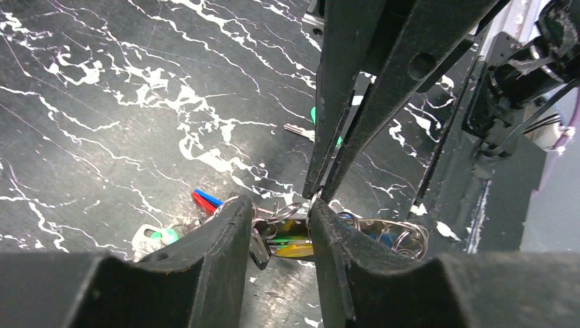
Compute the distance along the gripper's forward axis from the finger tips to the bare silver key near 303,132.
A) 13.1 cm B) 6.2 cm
A
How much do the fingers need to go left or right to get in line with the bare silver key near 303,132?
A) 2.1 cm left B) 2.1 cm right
B
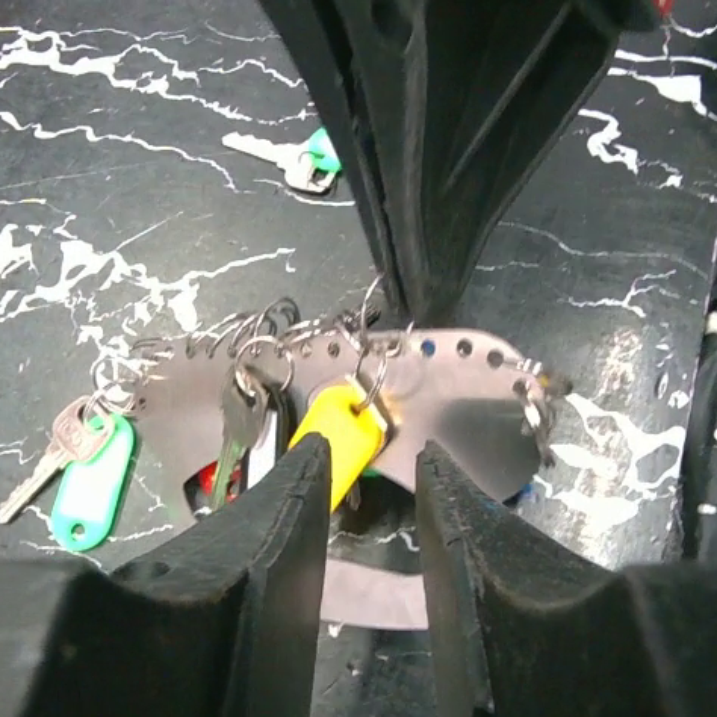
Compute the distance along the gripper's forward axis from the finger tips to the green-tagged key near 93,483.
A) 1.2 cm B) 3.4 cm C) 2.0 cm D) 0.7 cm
B
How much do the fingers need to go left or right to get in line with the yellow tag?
0.5 cm left
